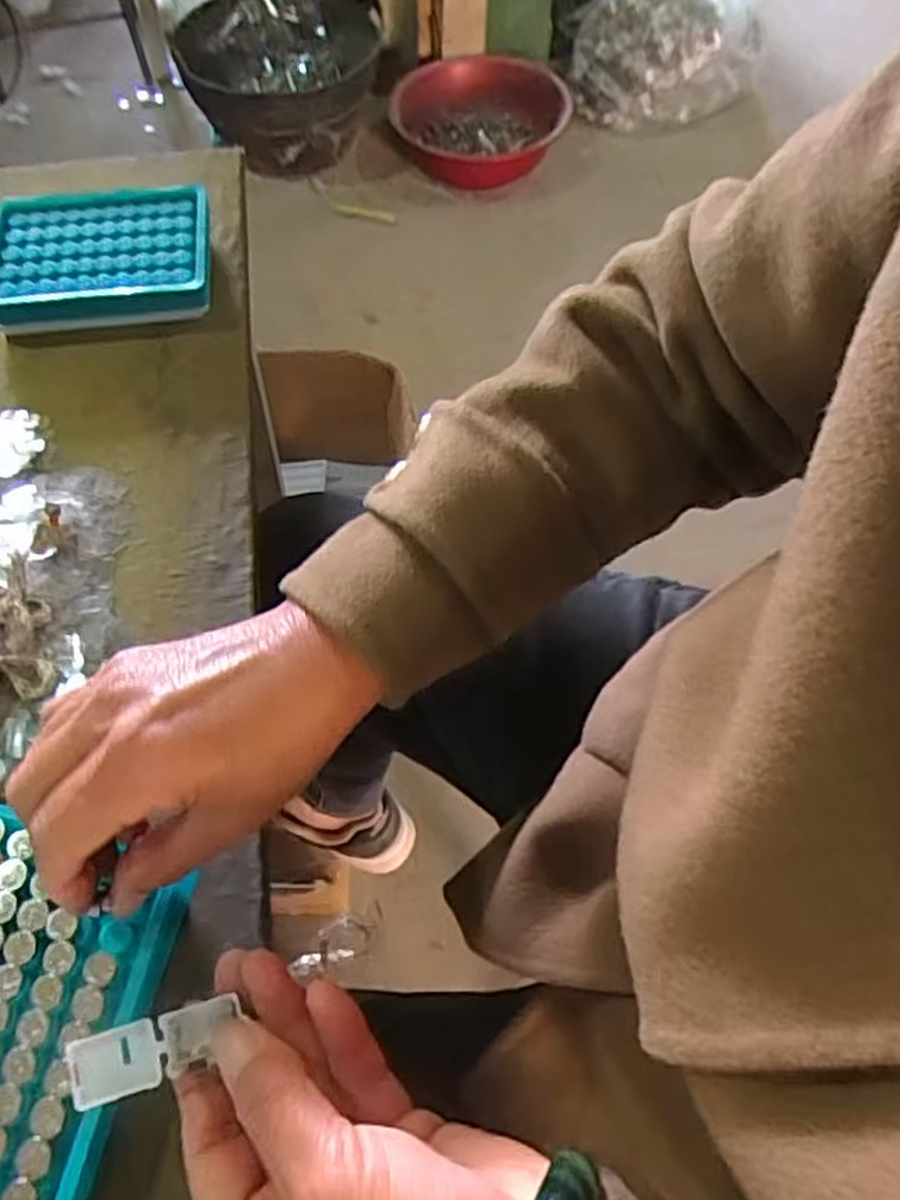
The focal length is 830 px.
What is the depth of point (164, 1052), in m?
0.26
